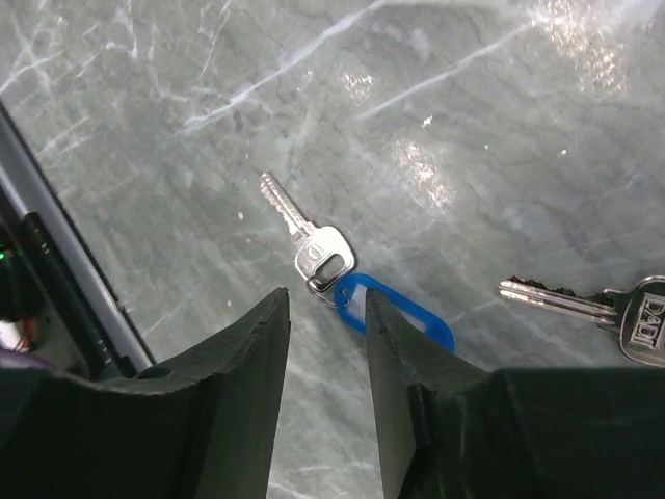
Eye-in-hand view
[request] Estimate the camera's range to the spot at column 162, row 36. Answer in cm. Just the number.
[reply] 17.7
[request] From the camera, how far is the spot at column 398, row 119? Answer in cm. Just the number.
[reply] 13.3
[request] Is it the case that the spot at column 521, row 229 is closer to the camera than the spot at column 245, row 205?
[reply] yes
[request] What's the depth to the spot at column 250, row 164? Answer in cm. Just the number.
[reply] 16.8
[request] how far away is the spot at column 211, row 166 from the camera in this shot
Answer in cm. Just the number.
[reply] 18.0
[request] how far away is the spot at column 325, row 261 from the camera in this shot
Answer in cm. Just the number.
[reply] 15.9
